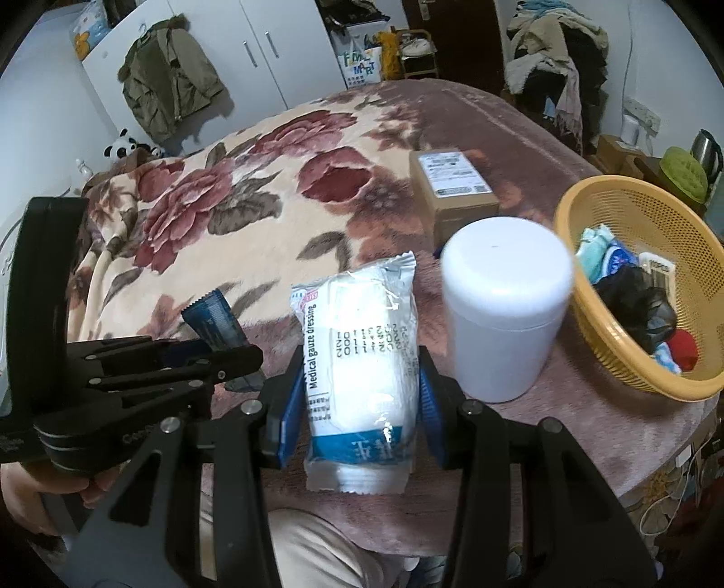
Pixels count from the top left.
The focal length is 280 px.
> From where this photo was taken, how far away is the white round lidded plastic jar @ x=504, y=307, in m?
I'd say 0.148 metres.
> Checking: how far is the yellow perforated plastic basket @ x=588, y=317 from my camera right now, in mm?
Close to 152 millimetres.
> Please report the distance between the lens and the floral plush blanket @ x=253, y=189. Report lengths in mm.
Estimated at 641 millimetres.
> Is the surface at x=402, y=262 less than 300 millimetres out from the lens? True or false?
true
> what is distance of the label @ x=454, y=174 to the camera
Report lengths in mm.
349 millimetres.
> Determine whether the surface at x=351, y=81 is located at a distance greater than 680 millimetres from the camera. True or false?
true
